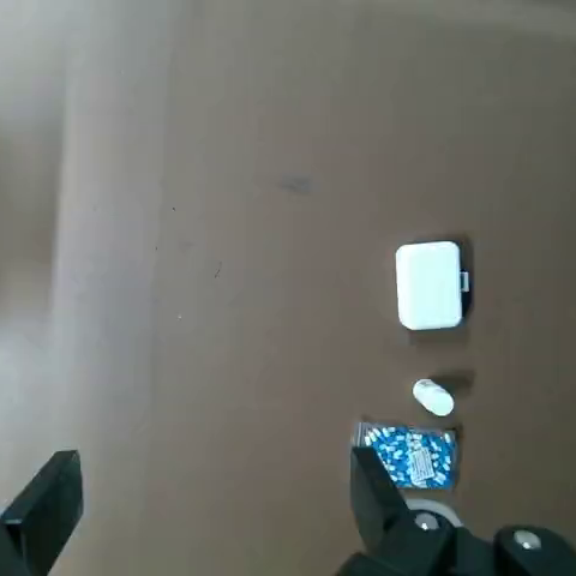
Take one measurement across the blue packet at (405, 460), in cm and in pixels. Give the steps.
Actual size ≈ 8.2 cm
Edges: (403, 488), (408, 428)
Size in pixels = √((408 − 403)² + (488 − 428)²) = 60 px
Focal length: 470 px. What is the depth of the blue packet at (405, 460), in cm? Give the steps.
Depth = focal length × actual size ÷ size in pixels = 470 × 8.2 ÷ 60 = 64.2 cm
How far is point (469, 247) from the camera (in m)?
0.608
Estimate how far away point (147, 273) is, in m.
0.609
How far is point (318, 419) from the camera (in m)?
0.628
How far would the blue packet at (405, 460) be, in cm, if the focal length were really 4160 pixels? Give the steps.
Depth = focal length × actual size ÷ size in pixels = 4160 × 8.2 ÷ 60 = 568.5 cm
